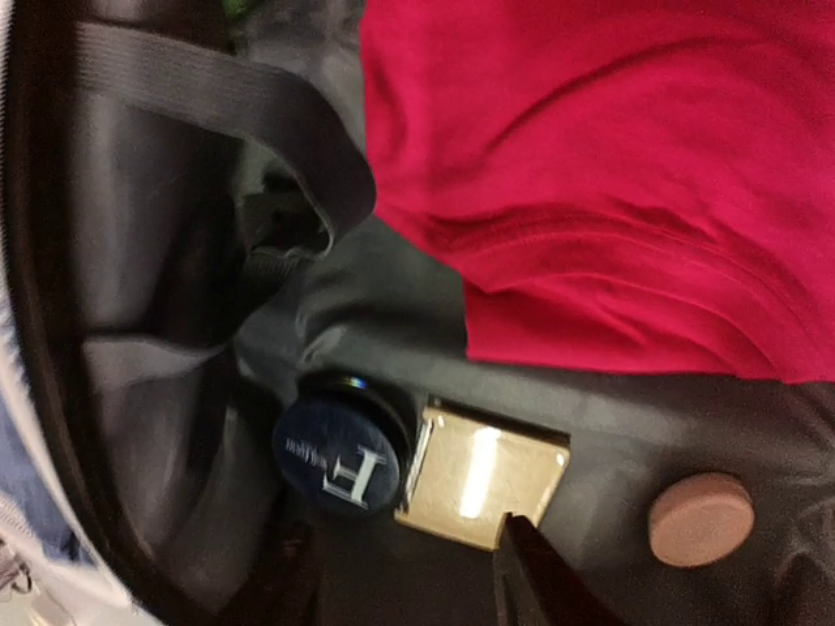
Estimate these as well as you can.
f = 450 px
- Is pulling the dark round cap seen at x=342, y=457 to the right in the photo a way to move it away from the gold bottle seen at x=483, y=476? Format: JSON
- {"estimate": "no"}
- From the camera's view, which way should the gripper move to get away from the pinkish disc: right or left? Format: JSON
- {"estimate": "left"}
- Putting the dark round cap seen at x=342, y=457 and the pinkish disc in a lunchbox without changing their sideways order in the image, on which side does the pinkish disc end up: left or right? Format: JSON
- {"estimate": "right"}
